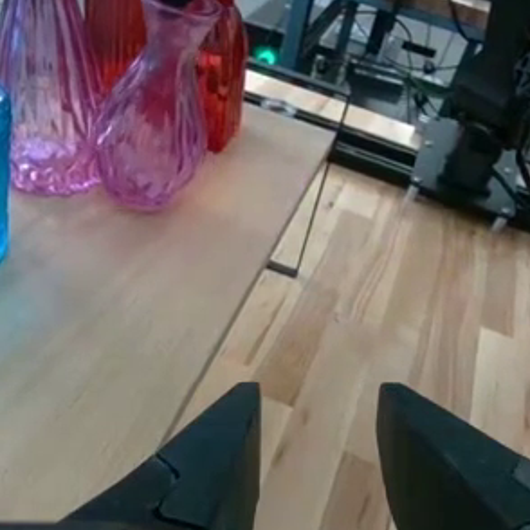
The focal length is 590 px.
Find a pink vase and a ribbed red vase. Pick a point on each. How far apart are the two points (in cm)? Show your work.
Pink vase: at (152, 125), depth ≈ 28.8 cm
Ribbed red vase: at (116, 24), depth ≈ 36.4 cm
Offset across the image ≈ 9.6 cm
Depth offset = 36.4 - 28.8 = 7.6 cm
Total distance = √(offset across the image² + depth offset²) = √(9.6² + 7.6²) = 12.2 cm
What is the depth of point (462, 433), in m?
0.082
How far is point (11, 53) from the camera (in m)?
0.283
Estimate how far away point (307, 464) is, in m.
0.404
